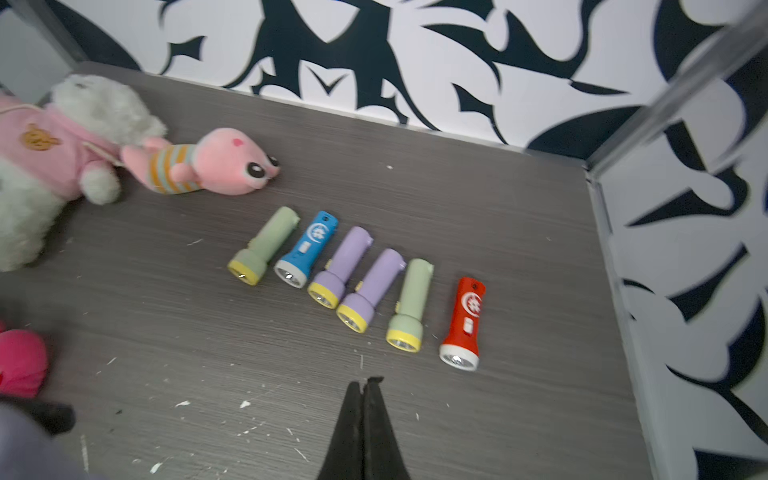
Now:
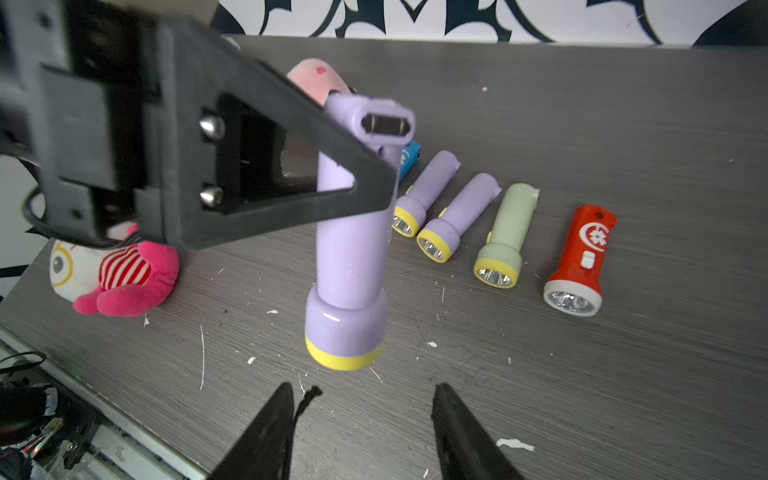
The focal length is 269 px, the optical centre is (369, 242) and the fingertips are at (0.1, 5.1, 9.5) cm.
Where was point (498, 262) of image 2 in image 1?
[405, 334]
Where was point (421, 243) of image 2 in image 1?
[341, 316]
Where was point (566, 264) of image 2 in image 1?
[454, 330]
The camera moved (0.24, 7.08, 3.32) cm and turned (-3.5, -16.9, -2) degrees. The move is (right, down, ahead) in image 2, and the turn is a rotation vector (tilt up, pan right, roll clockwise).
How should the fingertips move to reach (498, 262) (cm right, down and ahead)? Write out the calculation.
In image 1: (405, 334)
Lens distortion: small, but non-square pixels can throw off triangulation
Depth by eye ≈ 28.4 cm
Right of the camera = (x − centre x) × depth ÷ focal length = (498 − 369) × 28.4 ÷ 269 = 13.6 cm
Down from the camera = (y − centre y) × depth ÷ focal length = (262 − 242) × 28.4 ÷ 269 = 2.1 cm
Offset = (right, down, depth) − fingertips = (13.6, 2.1, 28.4) − (0.1, 5.1, 9.5) = (13.5, -3.0, 18.9) cm
Between the fingers? no
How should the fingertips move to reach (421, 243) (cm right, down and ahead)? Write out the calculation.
In image 1: (341, 316)
Lens distortion: small, but non-square pixels can throw off triangulation
Depth by eye ≈ 33.6 cm
Right of the camera = (x − centre x) × depth ÷ focal length = (421 − 369) × 33.6 ÷ 269 = 6.5 cm
Down from the camera = (y − centre y) × depth ÷ focal length = (243 − 242) × 33.6 ÷ 269 = 0.1 cm
Offset = (right, down, depth) − fingertips = (6.5, 0.1, 33.6) − (0.1, 5.1, 9.5) = (6.4, -5.0, 24.1) cm
Between the fingers? no
